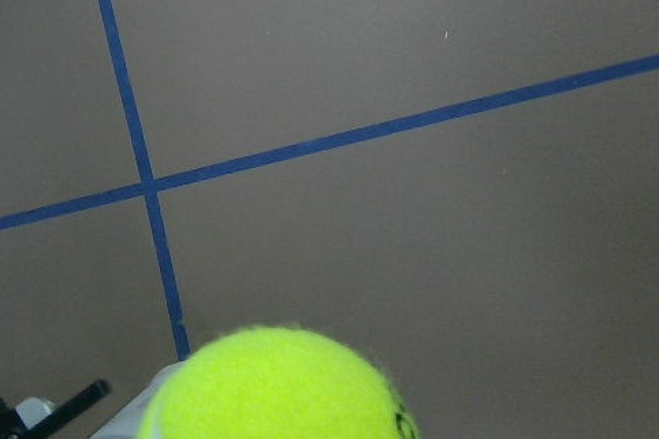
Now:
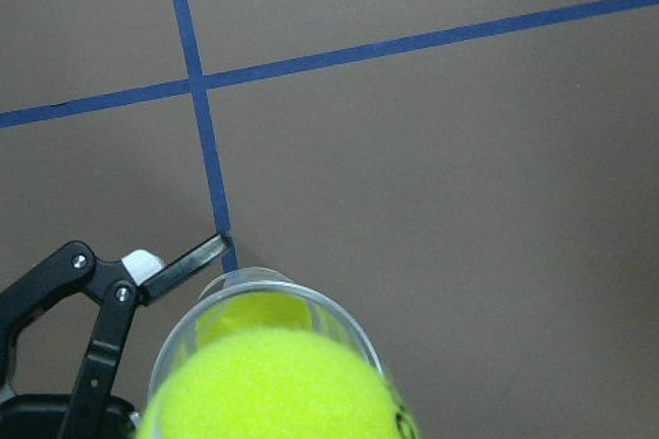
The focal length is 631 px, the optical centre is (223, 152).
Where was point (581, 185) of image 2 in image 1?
[509, 268]
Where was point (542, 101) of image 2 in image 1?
[469, 189]
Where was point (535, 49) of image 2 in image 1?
[461, 139]
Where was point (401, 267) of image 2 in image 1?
hidden
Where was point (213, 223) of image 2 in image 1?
[167, 314]
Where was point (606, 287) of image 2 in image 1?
[536, 366]
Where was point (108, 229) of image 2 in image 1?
[76, 321]
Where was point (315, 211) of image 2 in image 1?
[258, 300]
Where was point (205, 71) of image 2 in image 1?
[156, 175]
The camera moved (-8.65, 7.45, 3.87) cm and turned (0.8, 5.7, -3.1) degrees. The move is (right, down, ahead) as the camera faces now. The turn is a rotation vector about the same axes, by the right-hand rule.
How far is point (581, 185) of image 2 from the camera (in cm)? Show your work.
In image 1: (509, 268)
Lens distortion: small
With the camera's turn undone = (509, 268) rotated by (-0.8, -5.7, 3.1) degrees = (430, 286)
Disparity in x = 430 - 581 = -151 px
Pixels from centre = 430 - 223 = 207 px
Depth = (focal length · move right - pixels from centre · move ahead) / disparity = (631 · (-8.65) - 207 · 3.87) / (-151) = (-5458.15 - 801.09) / (-151) = -6259.24 / (-151) = 41.5 cm
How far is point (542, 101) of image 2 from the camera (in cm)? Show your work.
In image 1: (469, 189)
Lens distortion: small
With the camera's turn undone = (469, 189) rotated by (-0.8, -5.7, 3.1) degrees = (397, 208)
Disparity in x = 397 - 542 = -145 px
Pixels from centre = 397 - 223 = 174 px
Depth = (focal length · move right - pixels from centre · move ahead) / disparity = (631 · (-8.65) - 174 · 3.87) / (-145) = (-5458.15 - 673.38) / (-145) = -6131.53 / (-145) = 42.3 cm
